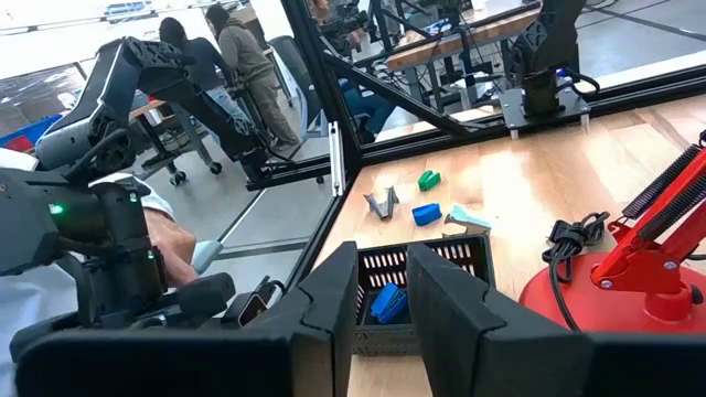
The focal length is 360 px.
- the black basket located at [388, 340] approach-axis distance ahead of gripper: 14.6 centimetres
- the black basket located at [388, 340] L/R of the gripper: right
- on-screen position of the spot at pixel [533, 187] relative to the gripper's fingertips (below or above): above
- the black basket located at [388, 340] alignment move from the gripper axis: 2.1 centimetres right / 16.4 centimetres down
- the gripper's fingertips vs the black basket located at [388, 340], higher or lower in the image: higher
